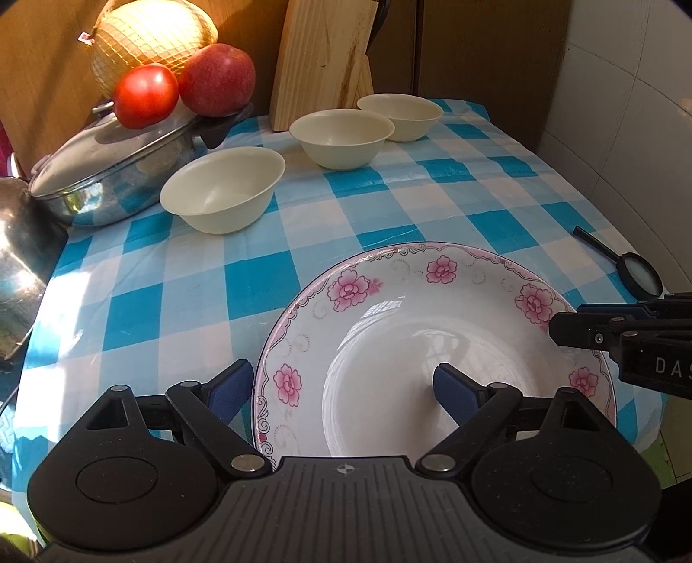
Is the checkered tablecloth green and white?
No, it's blue and white.

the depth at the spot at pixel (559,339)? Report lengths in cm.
14.7

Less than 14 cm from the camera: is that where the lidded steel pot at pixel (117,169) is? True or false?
false

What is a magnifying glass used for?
It is used to make small things look bigger.

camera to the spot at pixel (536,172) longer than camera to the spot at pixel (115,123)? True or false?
true

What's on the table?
Bowls, a plate, a lidded pot, fruit, wooden boards, a magnifying glass

